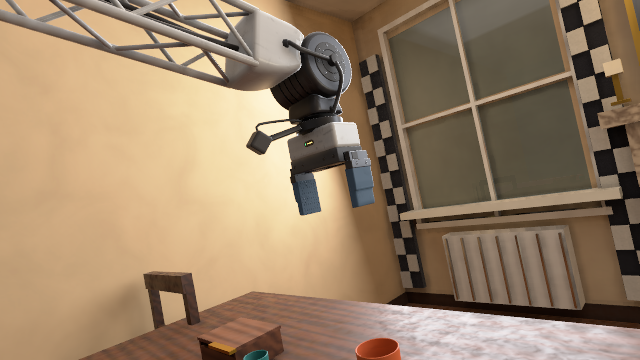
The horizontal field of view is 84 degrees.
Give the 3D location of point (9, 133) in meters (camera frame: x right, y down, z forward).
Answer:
(-1.442, -0.216, 1.648)

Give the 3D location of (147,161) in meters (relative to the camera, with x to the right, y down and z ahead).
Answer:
(-1.000, -0.107, 2.057)

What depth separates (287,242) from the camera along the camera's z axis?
266.3cm

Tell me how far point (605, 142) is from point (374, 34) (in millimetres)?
2170

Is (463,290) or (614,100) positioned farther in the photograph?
(463,290)

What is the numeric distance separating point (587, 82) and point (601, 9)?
0.481 metres

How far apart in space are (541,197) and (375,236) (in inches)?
56.56

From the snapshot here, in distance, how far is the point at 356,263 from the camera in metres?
3.157

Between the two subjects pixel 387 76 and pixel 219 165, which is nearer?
pixel 219 165

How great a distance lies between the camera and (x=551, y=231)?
8.213 ft

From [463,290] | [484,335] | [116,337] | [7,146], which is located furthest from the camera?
[463,290]

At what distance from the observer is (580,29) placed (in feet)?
7.633

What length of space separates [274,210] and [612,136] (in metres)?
2.305

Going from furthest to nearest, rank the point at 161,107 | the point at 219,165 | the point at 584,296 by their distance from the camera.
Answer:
the point at 584,296 → the point at 219,165 → the point at 161,107

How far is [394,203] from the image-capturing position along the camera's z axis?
137.59 inches

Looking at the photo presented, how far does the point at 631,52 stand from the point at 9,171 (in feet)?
11.568

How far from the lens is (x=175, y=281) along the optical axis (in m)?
1.595

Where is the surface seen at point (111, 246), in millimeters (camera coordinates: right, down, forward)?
(-1092, 348, 1859)

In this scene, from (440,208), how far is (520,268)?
0.748 metres

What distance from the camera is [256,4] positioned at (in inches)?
112.02

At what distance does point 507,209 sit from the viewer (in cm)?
264.4

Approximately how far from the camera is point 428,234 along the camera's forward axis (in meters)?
3.355

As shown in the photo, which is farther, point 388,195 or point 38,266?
point 388,195
